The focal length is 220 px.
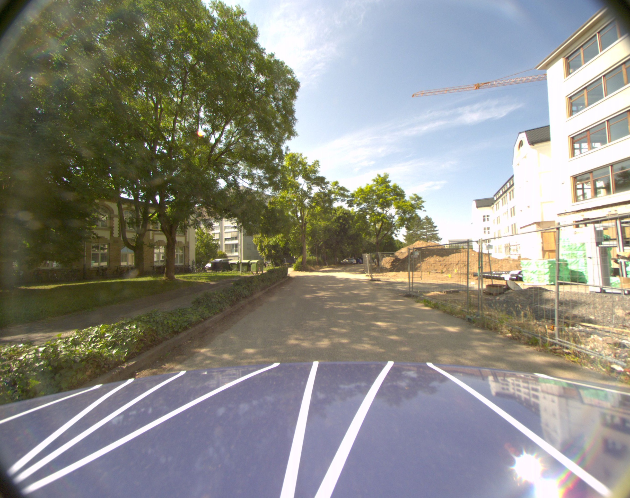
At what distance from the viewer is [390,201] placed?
85.0 feet

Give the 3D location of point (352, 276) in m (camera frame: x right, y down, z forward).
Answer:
(3.37, 2.28, 20.36)

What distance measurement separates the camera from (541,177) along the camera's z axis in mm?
30791

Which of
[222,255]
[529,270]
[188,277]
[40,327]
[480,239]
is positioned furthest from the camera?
[480,239]

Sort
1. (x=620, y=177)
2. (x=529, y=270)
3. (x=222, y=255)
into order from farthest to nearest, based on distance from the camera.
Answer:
1. (x=222, y=255)
2. (x=620, y=177)
3. (x=529, y=270)

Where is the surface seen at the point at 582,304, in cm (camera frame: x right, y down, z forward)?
(685, 136, 569)

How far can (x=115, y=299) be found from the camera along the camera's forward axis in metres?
8.32

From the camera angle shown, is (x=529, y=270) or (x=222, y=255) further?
(x=222, y=255)

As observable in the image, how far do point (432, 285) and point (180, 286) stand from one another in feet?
48.5

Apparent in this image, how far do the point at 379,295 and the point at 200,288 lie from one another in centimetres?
929

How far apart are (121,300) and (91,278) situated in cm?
1688

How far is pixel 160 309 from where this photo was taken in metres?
7.01

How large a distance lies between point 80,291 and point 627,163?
38.0 metres

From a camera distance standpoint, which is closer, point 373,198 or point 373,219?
point 373,219

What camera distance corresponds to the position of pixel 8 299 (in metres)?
9.26

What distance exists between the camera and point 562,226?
70.3 ft

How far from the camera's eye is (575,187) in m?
20.5

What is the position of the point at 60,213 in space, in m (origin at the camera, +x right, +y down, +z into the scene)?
(-11.29, -1.67, 9.77)

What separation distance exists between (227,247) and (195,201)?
53.1 metres

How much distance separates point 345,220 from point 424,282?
24.6 metres

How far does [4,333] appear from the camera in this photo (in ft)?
16.2

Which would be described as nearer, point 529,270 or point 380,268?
point 529,270

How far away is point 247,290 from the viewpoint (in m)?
8.40
